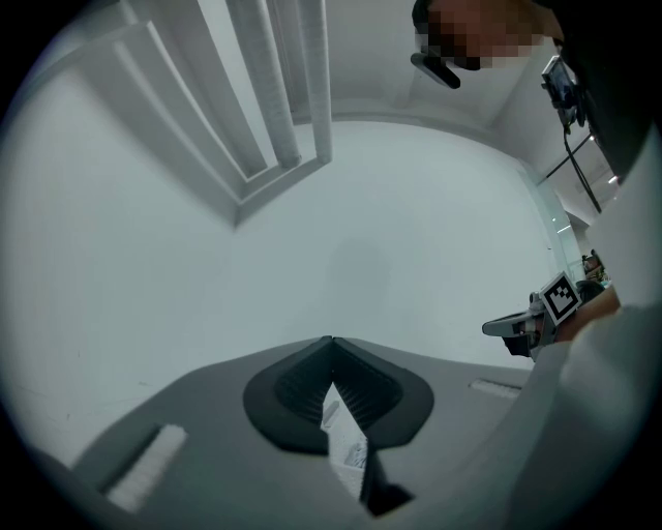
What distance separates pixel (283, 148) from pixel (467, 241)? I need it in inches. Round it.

~44 in

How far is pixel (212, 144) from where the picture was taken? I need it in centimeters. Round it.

~54 cm

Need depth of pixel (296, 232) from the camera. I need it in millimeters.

~743 mm

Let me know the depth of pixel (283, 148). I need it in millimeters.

~745 mm

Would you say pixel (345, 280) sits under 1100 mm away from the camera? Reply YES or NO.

YES

